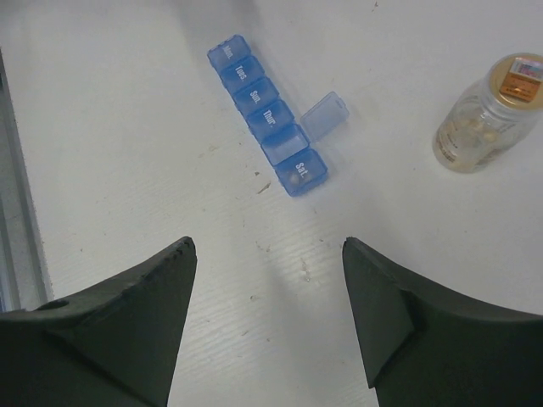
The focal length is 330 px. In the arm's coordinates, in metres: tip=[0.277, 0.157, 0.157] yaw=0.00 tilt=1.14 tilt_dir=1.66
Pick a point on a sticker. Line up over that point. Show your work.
Sticker: pixel (523, 80)
Spot straight below the gripper: (300, 265)
Offset right in the picture ≈ 0.141 m
Offset up in the picture ≈ 0.098 m
Picture right, in the arm's axes = (cos(yaw), sin(yaw)) = (cos(0.00), sin(0.00)) = (1.000, 0.000)
Picture up, in the arm's axes = (-sin(yaw), cos(yaw)) = (0.000, 1.000)
Move = offset right * picture right + offset up * picture up = 0.141 * (1.000, 0.000) + 0.098 * (0.000, 1.000) = (0.141, 0.098) m
New position = tip + move = (0.277, 0.157) + (0.141, 0.098) = (0.418, 0.255) m
Distance to move = sqrt(0.141^2 + 0.098^2) = 0.172 m
Already lined up (within 0.02 m)? 0.172 >= 0.02, so no
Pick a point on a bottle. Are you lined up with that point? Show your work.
Bottle: pixel (496, 112)
Spot straight below the gripper: (300, 265)
Offset right in the picture ≈ 0.128 m
Offset up in the picture ≈ 0.083 m
Picture right, in the arm's axes = (cos(yaw), sin(yaw)) = (cos(0.00), sin(0.00)) = (1.000, 0.000)
Picture up, in the arm's axes = (-sin(yaw), cos(yaw)) = (0.000, 1.000)
Move = offset right * picture right + offset up * picture up = 0.128 * (1.000, 0.000) + 0.083 * (0.000, 1.000) = (0.128, 0.083) m
New position = tip + move = (0.277, 0.157) + (0.128, 0.083) = (0.405, 0.240) m
Distance to move = sqrt(0.128^2 + 0.083^2) = 0.153 m
Lined up (within 0.02 m)? 0.153 >= 0.02, so no
